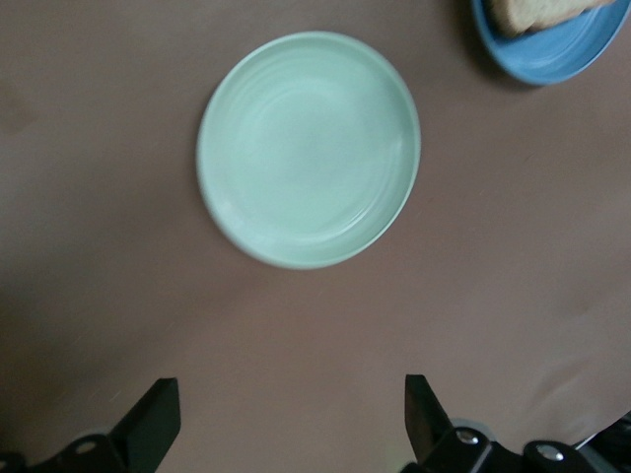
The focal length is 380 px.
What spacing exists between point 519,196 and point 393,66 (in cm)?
22.8

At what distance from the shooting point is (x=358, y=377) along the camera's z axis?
0.471 metres

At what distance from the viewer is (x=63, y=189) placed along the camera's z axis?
0.300m

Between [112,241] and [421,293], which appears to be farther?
[421,293]

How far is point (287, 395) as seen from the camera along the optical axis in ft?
1.456

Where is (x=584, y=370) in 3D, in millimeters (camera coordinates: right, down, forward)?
(442, 216, 631)

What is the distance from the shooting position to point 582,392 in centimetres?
65.3

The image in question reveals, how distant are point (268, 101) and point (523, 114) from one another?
0.940ft

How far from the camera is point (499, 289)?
0.500 metres

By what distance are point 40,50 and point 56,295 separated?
0.192 meters

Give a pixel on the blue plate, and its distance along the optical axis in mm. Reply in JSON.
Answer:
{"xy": [562, 49], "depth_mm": 395}

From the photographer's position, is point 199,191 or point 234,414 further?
point 234,414

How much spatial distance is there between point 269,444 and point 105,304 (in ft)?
0.858

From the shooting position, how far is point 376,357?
470 mm

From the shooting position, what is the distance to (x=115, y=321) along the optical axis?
349 millimetres

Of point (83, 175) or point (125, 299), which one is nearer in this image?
point (83, 175)

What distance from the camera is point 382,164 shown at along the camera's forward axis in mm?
377

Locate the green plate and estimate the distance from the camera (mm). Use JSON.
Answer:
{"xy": [309, 148], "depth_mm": 351}

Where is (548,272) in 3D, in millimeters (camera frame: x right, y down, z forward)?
(316, 44, 522)
